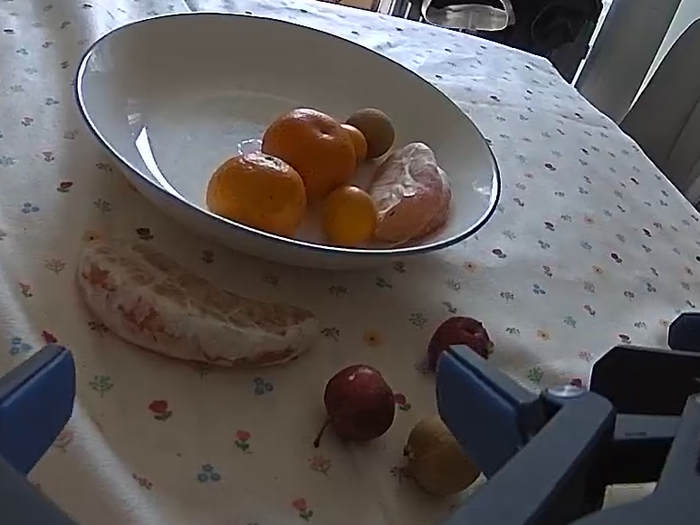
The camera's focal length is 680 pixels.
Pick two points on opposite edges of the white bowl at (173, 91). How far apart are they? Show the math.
Physical size ≈ 19.7 cm
Edges: (78, 73), (491, 211)
Apparent size = √((491 - 78)² + (211 - 73)²) = 435 px
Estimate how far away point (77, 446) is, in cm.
18.9
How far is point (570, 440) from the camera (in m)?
0.079
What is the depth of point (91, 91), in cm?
29.4
